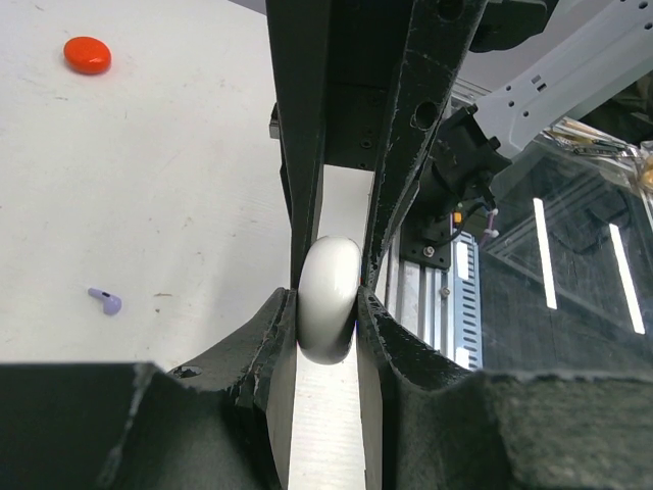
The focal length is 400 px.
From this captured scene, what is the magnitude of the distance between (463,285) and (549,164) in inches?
13.39

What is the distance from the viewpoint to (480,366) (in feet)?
1.54

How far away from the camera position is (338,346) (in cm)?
13.5

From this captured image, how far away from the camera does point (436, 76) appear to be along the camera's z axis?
0.427 feet

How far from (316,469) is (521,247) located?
1.379 feet

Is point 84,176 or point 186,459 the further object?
point 84,176

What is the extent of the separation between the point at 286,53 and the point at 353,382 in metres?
0.35

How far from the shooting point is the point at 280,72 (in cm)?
13.5

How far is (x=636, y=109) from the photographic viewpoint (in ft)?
4.60

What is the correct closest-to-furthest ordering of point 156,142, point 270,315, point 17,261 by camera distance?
point 270,315 < point 17,261 < point 156,142

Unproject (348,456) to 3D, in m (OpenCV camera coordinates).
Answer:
(0.020, 0.197, 0.377)

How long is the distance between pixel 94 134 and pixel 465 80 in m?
0.61

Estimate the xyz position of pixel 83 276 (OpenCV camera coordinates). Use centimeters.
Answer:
(-22.8, 2.5, 37.2)

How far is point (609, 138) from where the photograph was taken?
800 mm

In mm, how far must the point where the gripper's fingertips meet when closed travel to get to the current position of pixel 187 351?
270

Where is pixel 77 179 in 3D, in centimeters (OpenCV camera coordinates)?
(-26.0, -7.2, 41.1)

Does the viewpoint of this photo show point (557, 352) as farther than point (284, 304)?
Yes

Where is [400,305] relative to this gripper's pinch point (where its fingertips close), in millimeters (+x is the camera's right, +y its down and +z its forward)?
(87, 49, 323)

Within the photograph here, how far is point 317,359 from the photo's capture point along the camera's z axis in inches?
5.43

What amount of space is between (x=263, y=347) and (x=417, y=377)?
35mm

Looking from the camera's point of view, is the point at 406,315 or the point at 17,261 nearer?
the point at 17,261

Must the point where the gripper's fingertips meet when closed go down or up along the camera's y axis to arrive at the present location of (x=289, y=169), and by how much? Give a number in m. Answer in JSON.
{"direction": "up", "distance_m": 0.047}

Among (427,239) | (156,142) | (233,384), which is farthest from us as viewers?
(427,239)

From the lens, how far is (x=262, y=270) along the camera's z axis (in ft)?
1.42

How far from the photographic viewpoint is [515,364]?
48.8 centimetres

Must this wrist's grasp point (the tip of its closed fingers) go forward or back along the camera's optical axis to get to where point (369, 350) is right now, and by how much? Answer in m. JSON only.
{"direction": "back", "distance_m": 0.057}

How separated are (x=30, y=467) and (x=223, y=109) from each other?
0.54m
